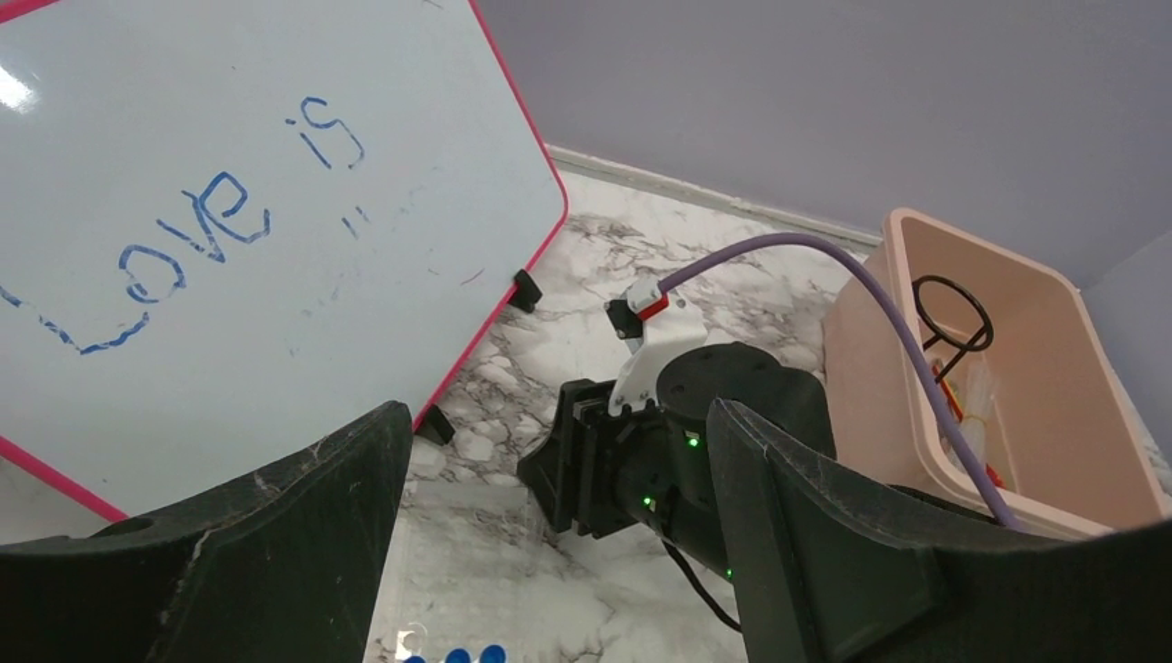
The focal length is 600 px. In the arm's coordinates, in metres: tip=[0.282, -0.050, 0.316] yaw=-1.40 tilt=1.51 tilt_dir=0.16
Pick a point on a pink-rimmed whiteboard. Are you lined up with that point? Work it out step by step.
Pink-rimmed whiteboard: at (282, 194)
Spot straight below the gripper: (438, 637)
Error right in the picture ≈ -0.136 m
Error up in the picture ≈ 0.202 m
Picture right, in the arm's axes = (cos(yaw), sin(yaw)) = (cos(-1.40), sin(-1.40)) = (0.170, -0.985)
Picture up, in the arm's axes = (-sin(yaw), cos(yaw)) = (0.985, 0.170)
Move = error right × picture right + error up × picture up = -0.136 × (0.170, -0.985) + 0.202 × (0.985, 0.170) = (0.176, 0.168) m
Target = tip + move = (0.282, -0.050) + (0.176, 0.168) = (0.458, 0.118) m
Length of the move = √(0.176² + 0.168²) = 0.243 m
Lined up (within 0.02 m)? 0.243 ≥ 0.02, so no
